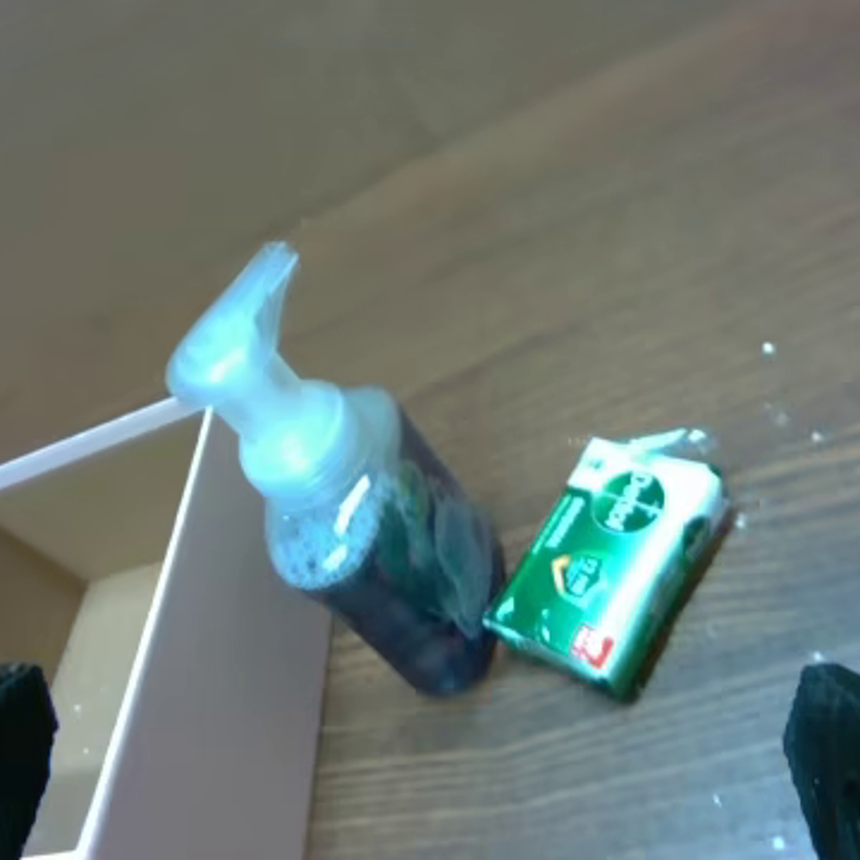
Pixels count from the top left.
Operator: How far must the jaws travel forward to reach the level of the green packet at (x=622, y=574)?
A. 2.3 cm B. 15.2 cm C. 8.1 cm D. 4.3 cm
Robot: B. 15.2 cm
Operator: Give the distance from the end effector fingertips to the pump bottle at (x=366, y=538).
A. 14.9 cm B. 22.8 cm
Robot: A. 14.9 cm
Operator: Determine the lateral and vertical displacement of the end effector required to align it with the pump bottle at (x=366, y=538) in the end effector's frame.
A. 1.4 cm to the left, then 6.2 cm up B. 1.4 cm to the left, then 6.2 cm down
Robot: B. 1.4 cm to the left, then 6.2 cm down
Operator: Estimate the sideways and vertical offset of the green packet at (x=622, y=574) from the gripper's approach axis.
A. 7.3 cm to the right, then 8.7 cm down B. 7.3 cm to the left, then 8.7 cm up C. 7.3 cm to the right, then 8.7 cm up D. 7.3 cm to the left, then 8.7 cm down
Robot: A. 7.3 cm to the right, then 8.7 cm down
